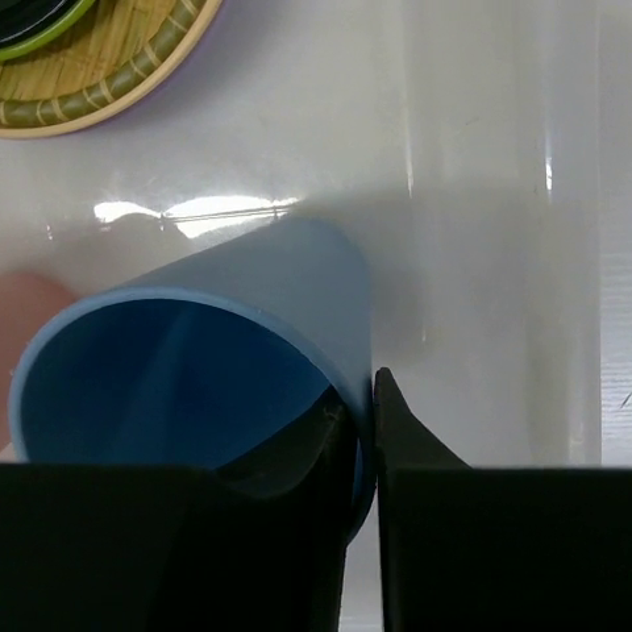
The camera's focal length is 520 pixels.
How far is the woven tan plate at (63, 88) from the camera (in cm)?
18.8
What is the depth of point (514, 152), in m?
0.23
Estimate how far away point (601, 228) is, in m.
0.24
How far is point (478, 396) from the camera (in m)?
0.27
